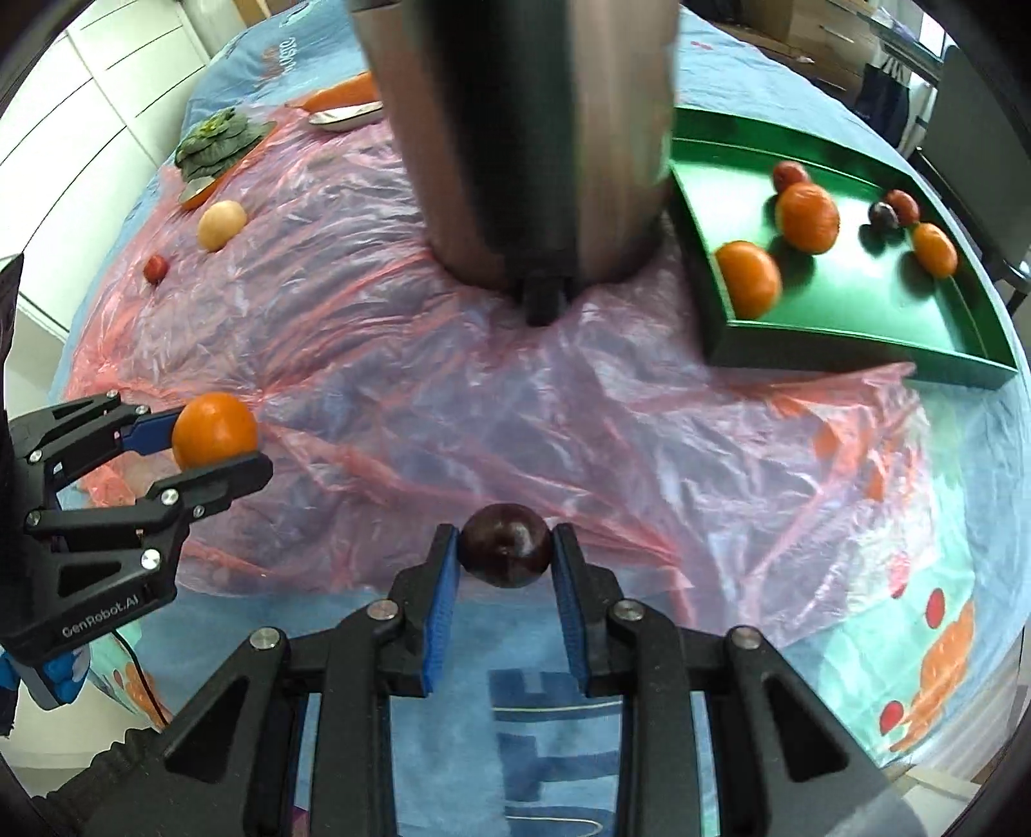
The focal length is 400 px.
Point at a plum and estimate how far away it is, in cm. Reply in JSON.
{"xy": [506, 545], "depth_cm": 10.5}
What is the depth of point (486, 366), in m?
0.165
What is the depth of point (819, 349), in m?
0.134
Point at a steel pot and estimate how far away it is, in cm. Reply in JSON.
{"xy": [535, 142], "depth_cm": 6.3}
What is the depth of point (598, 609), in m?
0.080
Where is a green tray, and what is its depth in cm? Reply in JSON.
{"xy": [832, 358], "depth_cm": 13.6}
